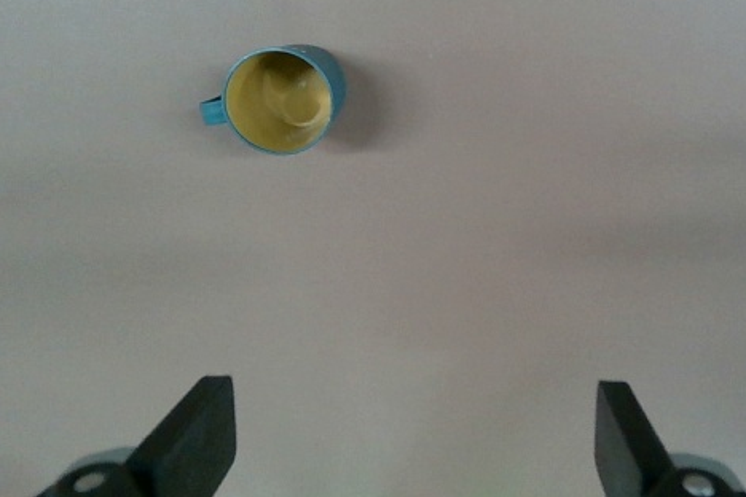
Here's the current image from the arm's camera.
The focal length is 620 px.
> Approach-axis distance from fingertips to the cup at (x=282, y=99), please.
approx. 0.405 m
> Horizontally speaking, is the cup at (x=282, y=99) right of the tool tip?
nope
> Report the cup at (x=282, y=99)'s offset above or below the gripper's aim line in the gripper's own frame.
0.077 m up
